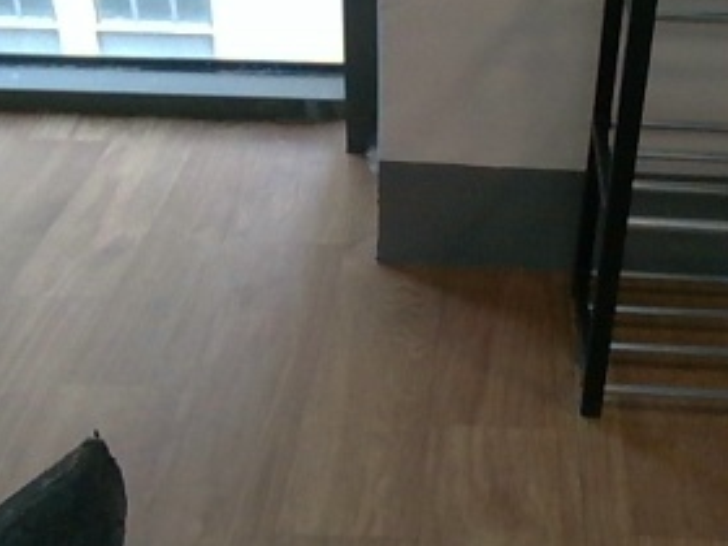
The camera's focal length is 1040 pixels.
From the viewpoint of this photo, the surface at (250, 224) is 1163 mm away.
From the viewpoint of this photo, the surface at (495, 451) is 830 mm away.
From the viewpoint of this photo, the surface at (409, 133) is 980 mm away.
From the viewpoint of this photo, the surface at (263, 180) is 1260 mm away.
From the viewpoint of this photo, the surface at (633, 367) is 906 mm away.
